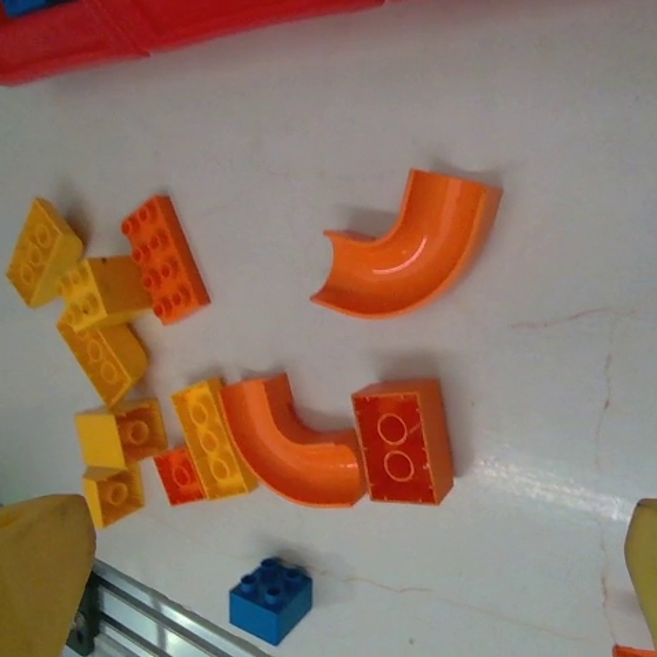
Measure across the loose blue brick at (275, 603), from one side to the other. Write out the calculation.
Real span ≈ 3.6 cm
Edges: (246, 575), (297, 624)
Span in pixels = sqrt((297 - 246)^2 + (624 - 575)^2) = 71 px
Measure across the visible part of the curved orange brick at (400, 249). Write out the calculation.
Real span ≈ 8.3 cm
Edges: (324, 305), (490, 186)
Span in pixels = sqrt((490 - 324)^2 + (305 - 186)^2) = 204 px
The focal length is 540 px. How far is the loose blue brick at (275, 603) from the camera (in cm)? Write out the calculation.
Distance = focal length * real span / span in pixels = 540 * 3.6 / 71 = 27.4 cm
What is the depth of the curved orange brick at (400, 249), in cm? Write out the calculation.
Distance = focal length * real span / span in pixels = 540 * 8.3 / 204 = 22.0 cm
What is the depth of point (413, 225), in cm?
21.0
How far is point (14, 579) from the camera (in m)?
0.07
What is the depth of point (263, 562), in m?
0.29
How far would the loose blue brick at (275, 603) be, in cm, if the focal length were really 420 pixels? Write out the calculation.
Distance = focal length * real span / span in pixels = 420 * 3.6 / 71 = 21.3 cm
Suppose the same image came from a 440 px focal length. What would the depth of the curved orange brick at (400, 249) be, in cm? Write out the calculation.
Distance = focal length * real span / span in pixels = 440 * 8.3 / 204 = 17.9 cm
